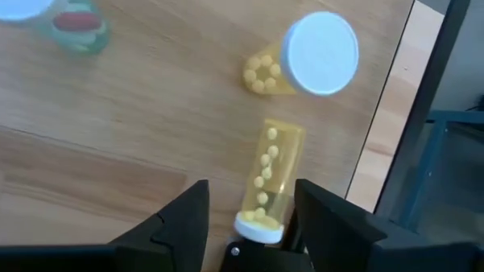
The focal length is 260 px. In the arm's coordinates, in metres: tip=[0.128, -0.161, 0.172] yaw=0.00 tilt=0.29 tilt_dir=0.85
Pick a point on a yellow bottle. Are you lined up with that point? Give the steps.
Yellow bottle: pixel (273, 174)
Where the gripper would land: (235, 167)
Gap right in the picture: about 0.020 m
Gap up in the picture: about -0.003 m
Picture right, in the arm's axes = (cos(yaw), sin(yaw)) = (cos(0.00), sin(0.00)) = (1.000, 0.000)
Picture up, in the arm's axes = (-sin(yaw), cos(yaw)) = (0.000, 1.000)
Move = gap right * picture right + gap up * picture up = 0.020 * (1.000, 0.000) + (-0.003) * (0.000, 1.000) = (0.020, -0.003) m
New position = tip + move = (0.128, -0.161) + (0.020, -0.003) = (0.148, -0.164) m
Length of the move = sqrt(0.020^2 + (-0.003)^2) = 0.02022 m
Lined up (within 0.02 m)? 0.02022 >= 0.02, so no
